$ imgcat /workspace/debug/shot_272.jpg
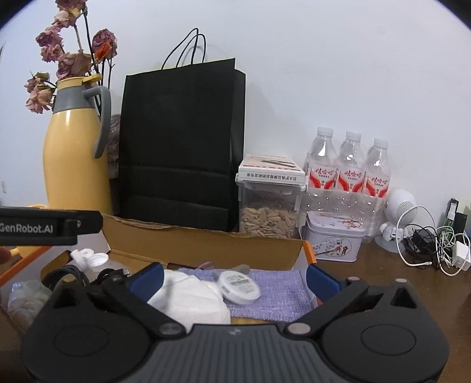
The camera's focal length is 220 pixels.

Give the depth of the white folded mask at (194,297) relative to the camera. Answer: 16.1 cm
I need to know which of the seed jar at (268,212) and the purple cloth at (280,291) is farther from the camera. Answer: The seed jar
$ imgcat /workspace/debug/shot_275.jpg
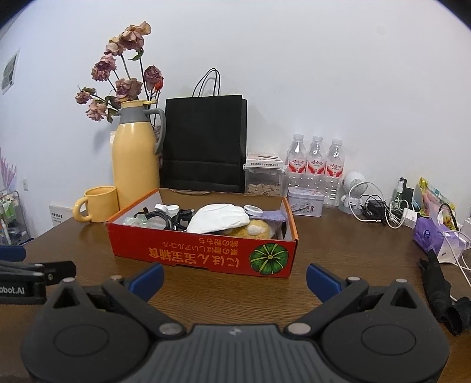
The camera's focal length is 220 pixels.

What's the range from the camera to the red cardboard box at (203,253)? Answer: 33.3 cm
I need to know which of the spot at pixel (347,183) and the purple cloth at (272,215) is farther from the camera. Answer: The spot at pixel (347,183)
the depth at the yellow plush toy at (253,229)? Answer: 38.4 cm
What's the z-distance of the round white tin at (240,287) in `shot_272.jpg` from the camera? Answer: 18.1 cm
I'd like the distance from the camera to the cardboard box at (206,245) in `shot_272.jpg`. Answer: 28.9 cm
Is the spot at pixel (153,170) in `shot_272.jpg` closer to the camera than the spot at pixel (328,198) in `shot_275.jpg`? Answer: Yes
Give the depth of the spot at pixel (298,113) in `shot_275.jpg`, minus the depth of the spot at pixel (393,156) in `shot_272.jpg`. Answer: 24.4 cm
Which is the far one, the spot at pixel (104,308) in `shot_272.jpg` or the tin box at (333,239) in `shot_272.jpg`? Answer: The tin box at (333,239) in `shot_272.jpg`
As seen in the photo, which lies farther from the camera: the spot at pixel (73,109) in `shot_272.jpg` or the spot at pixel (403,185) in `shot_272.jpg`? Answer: The spot at pixel (403,185) in `shot_272.jpg`
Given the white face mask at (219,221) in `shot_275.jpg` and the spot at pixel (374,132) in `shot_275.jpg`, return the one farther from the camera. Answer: The spot at pixel (374,132) in `shot_275.jpg`
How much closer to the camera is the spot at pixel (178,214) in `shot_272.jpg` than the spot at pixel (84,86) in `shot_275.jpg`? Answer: 30.7 cm
